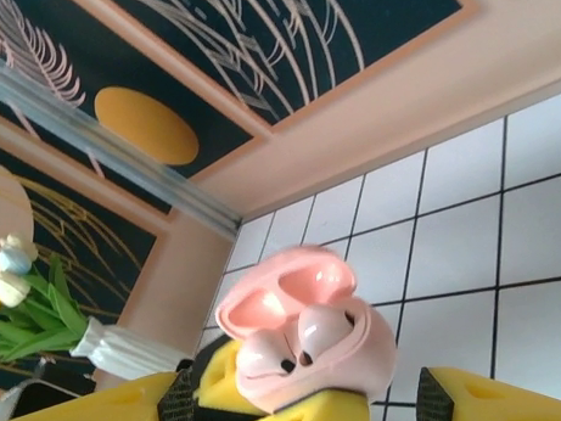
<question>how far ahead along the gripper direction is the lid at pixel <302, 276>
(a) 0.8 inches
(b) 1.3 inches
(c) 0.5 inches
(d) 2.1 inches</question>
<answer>(d) 2.1 inches</answer>
